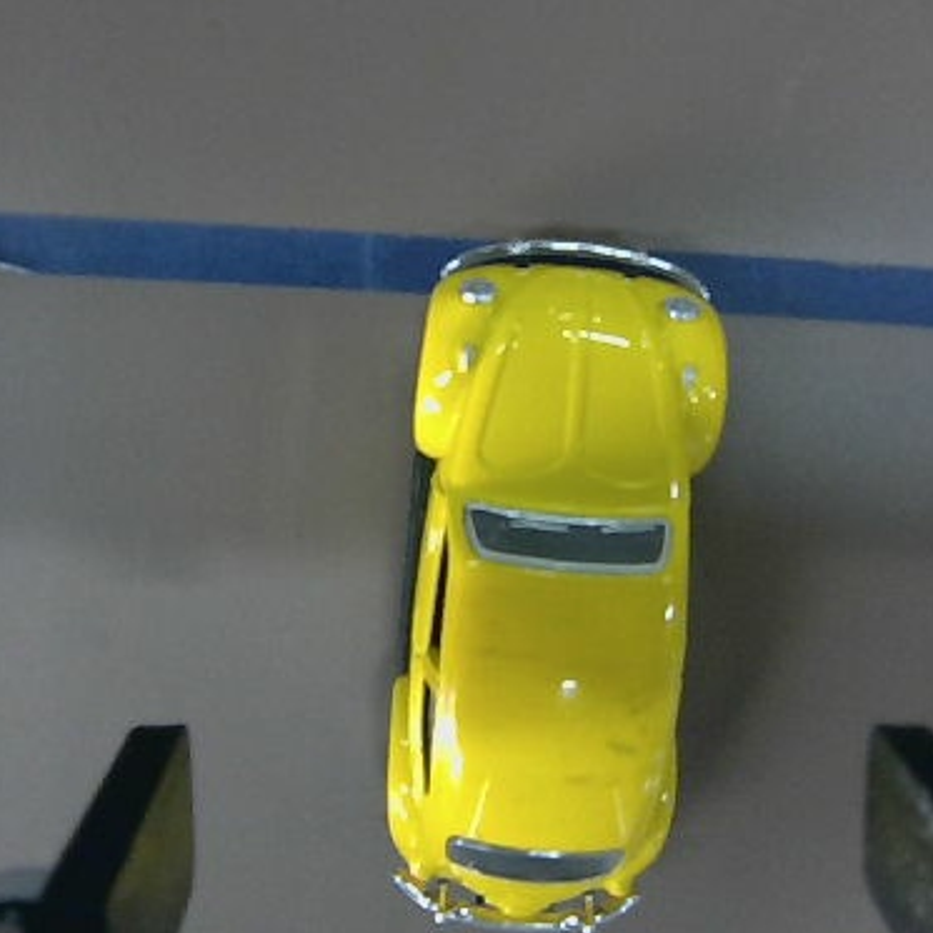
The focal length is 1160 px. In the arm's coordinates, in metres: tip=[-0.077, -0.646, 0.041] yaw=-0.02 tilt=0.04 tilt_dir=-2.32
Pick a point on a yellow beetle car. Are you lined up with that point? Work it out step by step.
Yellow beetle car: at (554, 591)
Spot straight below the gripper: (518, 728)
Offset right in the image ≈ 0.006 m
Offset up in the image ≈ 0.020 m
Image right, in the arm's axes = (cos(yaw), sin(yaw)) = (cos(-0.02), sin(-0.02)) = (1.000, -0.020)
Image up, in the arm's axes = (-sin(yaw), cos(yaw)) = (0.020, 1.000)
Move = offset right × image right + offset up × image up = 0.006 × (1.000, -0.020) + 0.020 × (0.020, 1.000) = (0.006, 0.020) m
New position = tip + move = (-0.077, -0.646) + (0.006, 0.020) = (-0.071, -0.626) m
Distance to move = √(0.006² + 0.020²) = 0.021 m
Lined up (within 0.02 m)? 0.021 ≥ 0.02, so no
